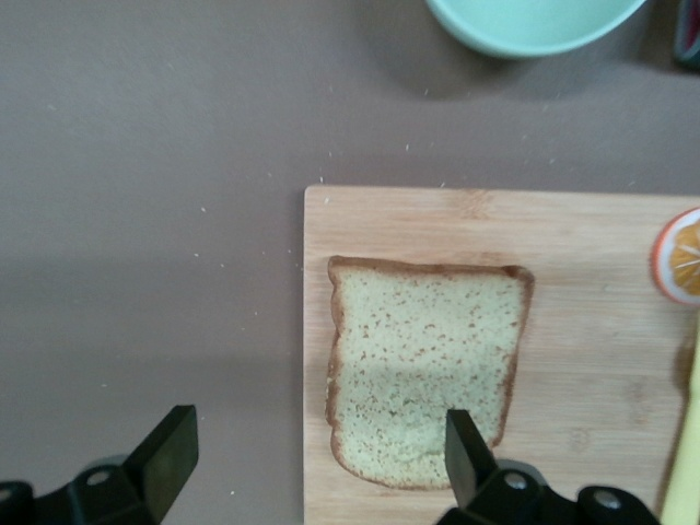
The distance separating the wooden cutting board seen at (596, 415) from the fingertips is 20.0 cm.
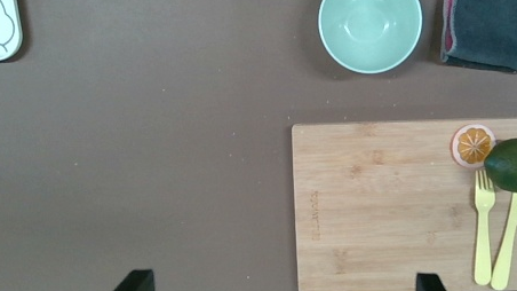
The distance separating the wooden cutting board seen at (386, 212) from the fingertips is 44.1 cm.
